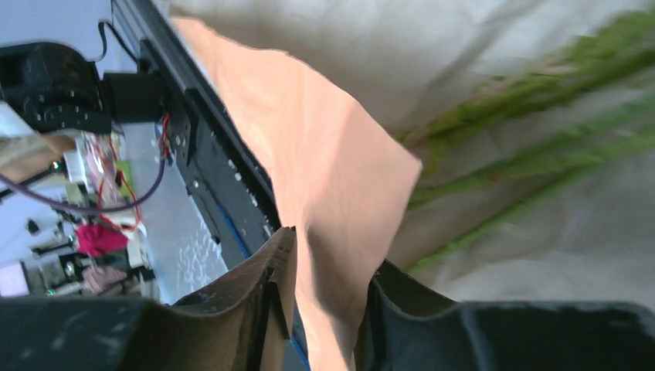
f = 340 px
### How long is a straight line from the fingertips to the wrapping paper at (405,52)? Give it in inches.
Approx. 3.5 in

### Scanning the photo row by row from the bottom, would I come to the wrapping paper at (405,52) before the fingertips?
No

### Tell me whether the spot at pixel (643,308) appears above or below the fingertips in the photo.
Below

